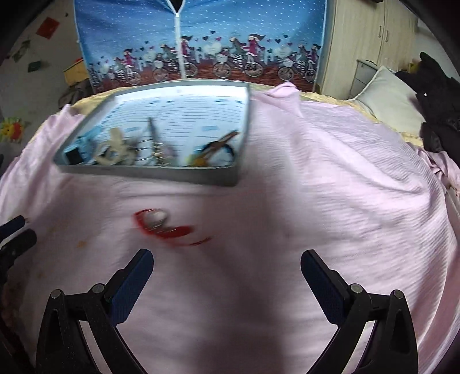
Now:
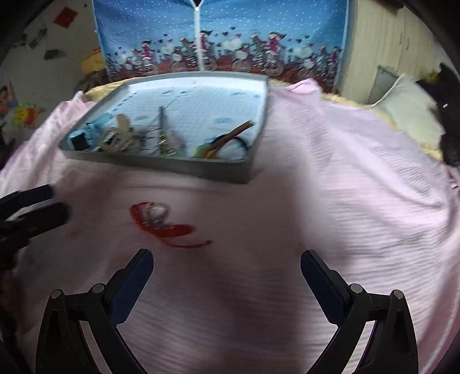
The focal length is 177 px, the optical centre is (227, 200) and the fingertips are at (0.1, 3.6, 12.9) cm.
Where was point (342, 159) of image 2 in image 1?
[321, 156]
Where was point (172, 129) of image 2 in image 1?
[163, 139]
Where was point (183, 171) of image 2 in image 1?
[178, 178]
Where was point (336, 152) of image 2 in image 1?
[316, 151]
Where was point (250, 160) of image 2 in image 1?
[237, 164]
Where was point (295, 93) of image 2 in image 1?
[275, 97]
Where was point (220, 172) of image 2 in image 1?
[211, 177]
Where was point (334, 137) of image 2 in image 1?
[314, 136]
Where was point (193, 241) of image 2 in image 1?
[193, 239]
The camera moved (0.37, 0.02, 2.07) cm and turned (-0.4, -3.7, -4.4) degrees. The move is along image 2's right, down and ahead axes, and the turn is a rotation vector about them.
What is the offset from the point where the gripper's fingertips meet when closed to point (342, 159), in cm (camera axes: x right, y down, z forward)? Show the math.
Same point in image 1: (321, 156)
Lens distortion: too large to triangulate
Depth by eye: about 16.0 cm
Right of the camera: about 12.6 cm
Down from the camera: about -4.5 cm
From the fingertips = (right, down, depth) - fingertips = (12.6, -4.5, 16.0) - (0.1, 3.6, 12.9) = (12.5, -8.1, 3.1) cm
Would the fingertips close on that exact spot? no
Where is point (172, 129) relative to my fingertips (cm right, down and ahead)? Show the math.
Same point in image 1: (163, 139)
Lens distortion: small
With the camera's turn undone = (163, 139) rotated by (0.4, 3.7, 4.4) degrees = (180, 135)
Shift in x = 180 - 172 = 8 px, too small to triangulate
Depth by eye: about 22.7 cm
Right of the camera: about -7.7 cm
Down from the camera: about -10.0 cm
From the fingertips = (right, down, depth) - fingertips = (-7.7, -10.0, 22.7) - (0.1, 3.6, 12.9) = (-7.8, -13.6, 9.8) cm
Would the fingertips close on that exact spot? no
